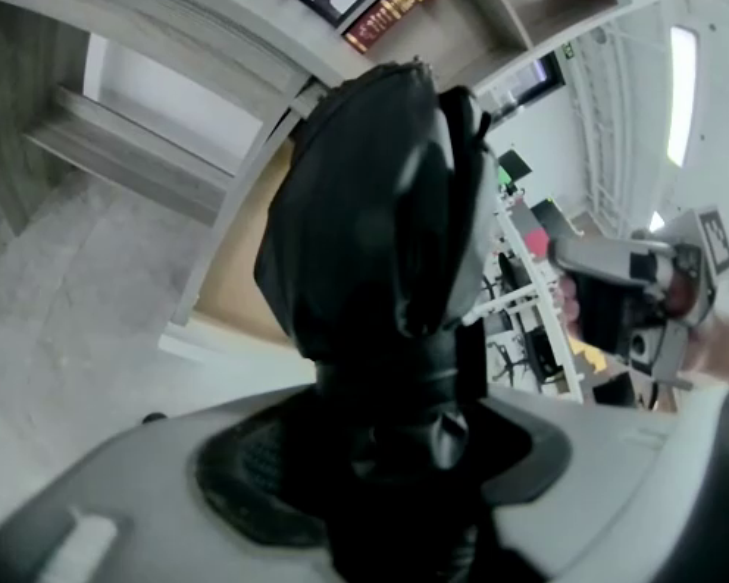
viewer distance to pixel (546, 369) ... 1.8 meters
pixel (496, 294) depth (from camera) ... 2.9 meters
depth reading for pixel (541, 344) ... 1.9 meters
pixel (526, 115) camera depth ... 2.3 meters
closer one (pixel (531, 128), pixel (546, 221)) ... pixel (546, 221)
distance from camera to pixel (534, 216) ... 2.0 meters
